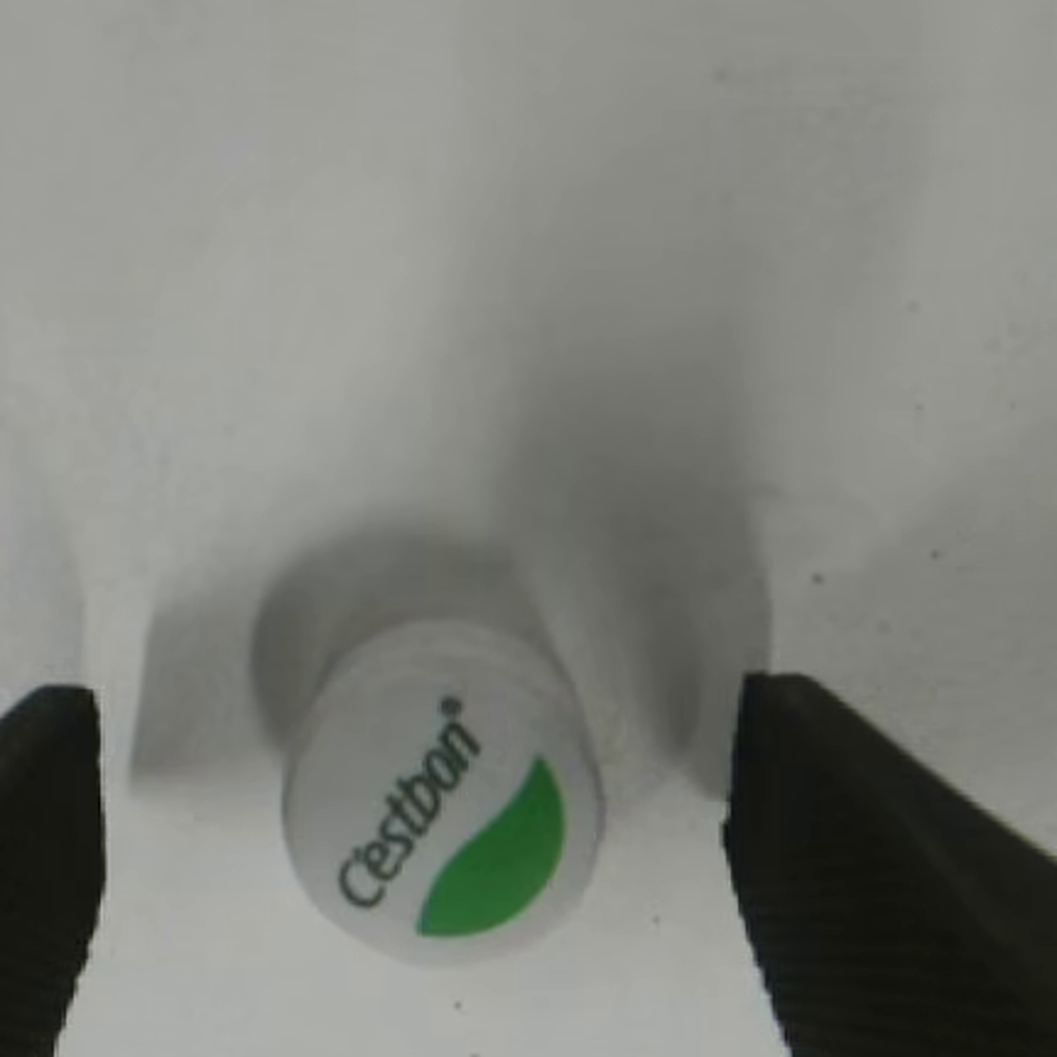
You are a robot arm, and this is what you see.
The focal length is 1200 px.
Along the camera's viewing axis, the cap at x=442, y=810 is 0.107 m out.
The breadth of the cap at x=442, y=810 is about 0.028 m.
